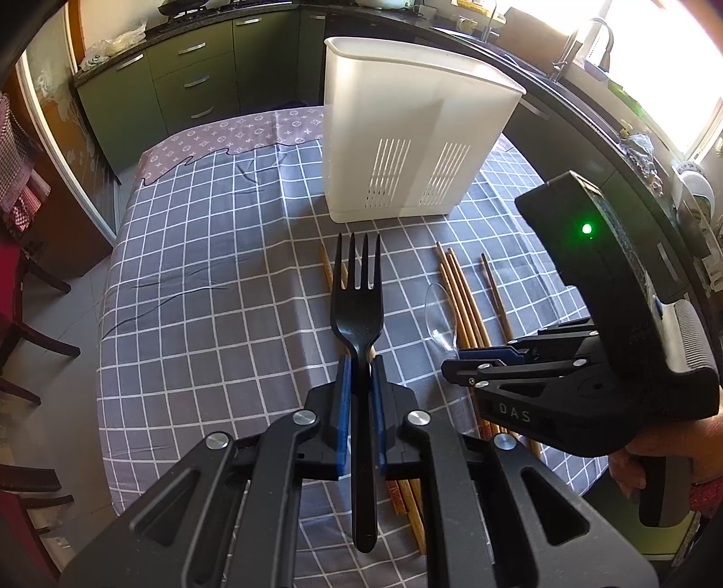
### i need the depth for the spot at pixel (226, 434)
The spot at pixel (226, 434) sits about 67 mm away.

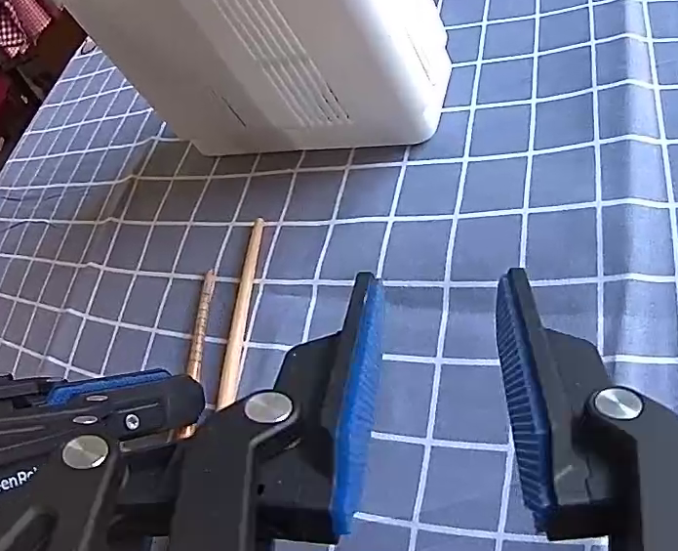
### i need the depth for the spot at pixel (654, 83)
The spot at pixel (654, 83) sits about 201 mm away.

